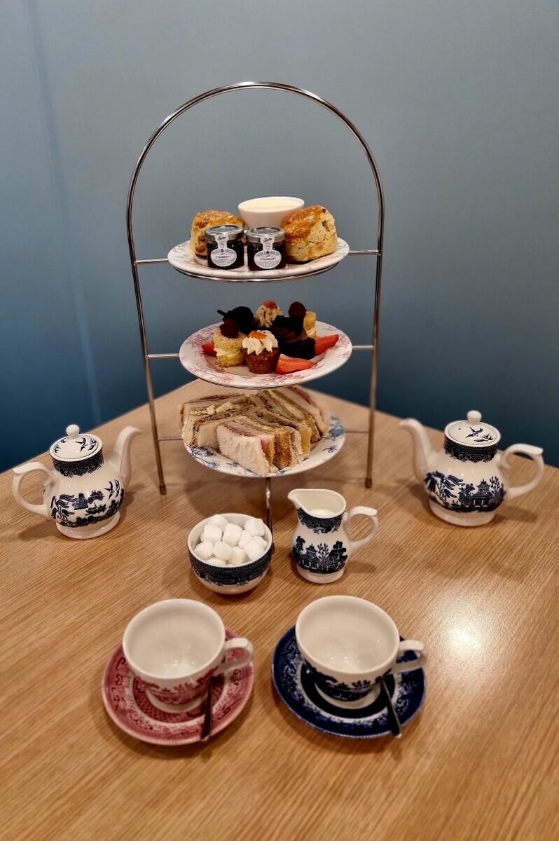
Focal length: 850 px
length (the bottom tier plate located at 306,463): 17 centimetres
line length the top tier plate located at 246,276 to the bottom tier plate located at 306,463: 23 centimetres
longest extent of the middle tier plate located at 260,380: 19 centimetres
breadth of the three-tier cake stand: 26 centimetres
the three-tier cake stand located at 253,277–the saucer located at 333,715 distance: 43 centimetres
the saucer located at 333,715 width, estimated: 13 centimetres
